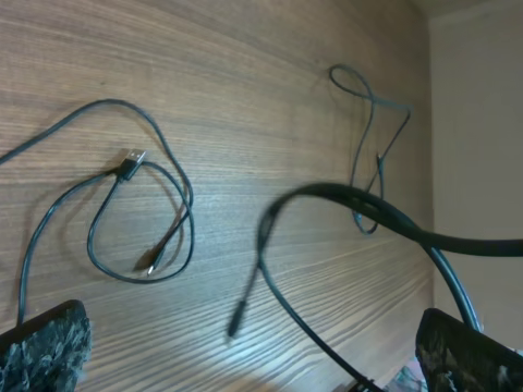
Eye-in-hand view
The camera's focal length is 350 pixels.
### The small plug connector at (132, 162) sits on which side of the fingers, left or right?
left

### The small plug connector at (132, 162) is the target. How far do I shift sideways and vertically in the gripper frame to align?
left 4.1 inches; down 1.3 inches

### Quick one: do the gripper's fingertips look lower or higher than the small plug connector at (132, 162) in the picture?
lower

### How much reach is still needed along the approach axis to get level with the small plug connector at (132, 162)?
approximately 8.2 inches

